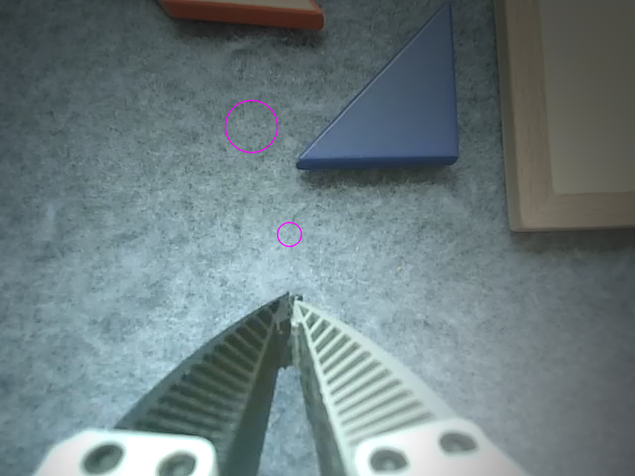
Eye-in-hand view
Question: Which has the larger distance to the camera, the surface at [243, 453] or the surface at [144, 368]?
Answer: The surface at [144, 368]

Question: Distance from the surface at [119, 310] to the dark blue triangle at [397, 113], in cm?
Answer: 10.2cm

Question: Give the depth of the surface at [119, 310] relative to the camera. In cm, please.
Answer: 13.7cm

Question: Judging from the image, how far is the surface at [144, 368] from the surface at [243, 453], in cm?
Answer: 6.3cm

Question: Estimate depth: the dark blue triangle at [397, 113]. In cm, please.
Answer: 12.9cm

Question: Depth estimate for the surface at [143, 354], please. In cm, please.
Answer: 13.5cm

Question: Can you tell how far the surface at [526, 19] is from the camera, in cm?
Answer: 13.1cm

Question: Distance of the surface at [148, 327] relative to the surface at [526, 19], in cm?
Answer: 14.5cm

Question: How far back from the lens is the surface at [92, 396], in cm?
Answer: 13.5cm

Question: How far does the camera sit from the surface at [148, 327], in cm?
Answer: 13.6cm

